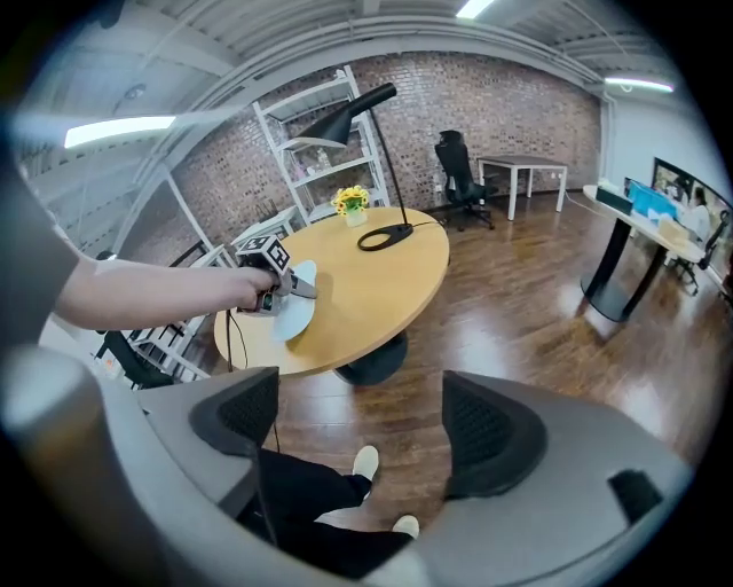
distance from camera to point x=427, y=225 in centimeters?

~66.7 cm

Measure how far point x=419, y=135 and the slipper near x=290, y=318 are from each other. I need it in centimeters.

~304.0 cm

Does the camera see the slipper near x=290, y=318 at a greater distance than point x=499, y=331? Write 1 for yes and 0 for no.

0

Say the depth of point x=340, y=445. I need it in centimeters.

~78.0 cm

